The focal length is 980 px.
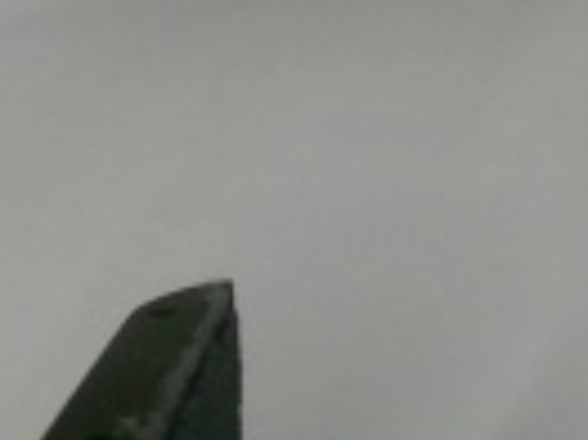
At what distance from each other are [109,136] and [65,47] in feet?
0.101

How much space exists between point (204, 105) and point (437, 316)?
7.0cm

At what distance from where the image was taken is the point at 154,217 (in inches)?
7.39

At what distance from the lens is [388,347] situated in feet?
0.546

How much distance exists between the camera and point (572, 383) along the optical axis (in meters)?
0.160

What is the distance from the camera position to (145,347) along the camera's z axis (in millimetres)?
89

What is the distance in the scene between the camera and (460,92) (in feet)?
0.682

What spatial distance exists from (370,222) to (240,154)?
0.031 metres

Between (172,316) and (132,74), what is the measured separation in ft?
0.415

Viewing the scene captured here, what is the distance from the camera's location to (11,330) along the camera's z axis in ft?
0.565

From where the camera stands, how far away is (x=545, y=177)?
19.1cm

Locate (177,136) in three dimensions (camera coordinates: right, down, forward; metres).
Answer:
(-0.023, -0.016, 0.201)

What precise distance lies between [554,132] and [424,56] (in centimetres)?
3.5

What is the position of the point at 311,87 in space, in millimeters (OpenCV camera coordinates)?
(4, -28, 210)

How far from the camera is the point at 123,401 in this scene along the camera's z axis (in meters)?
0.079

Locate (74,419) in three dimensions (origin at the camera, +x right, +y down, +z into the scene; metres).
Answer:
(-0.017, 0.016, 0.077)

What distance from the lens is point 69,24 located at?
0.741ft

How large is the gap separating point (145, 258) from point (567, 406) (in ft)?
0.262
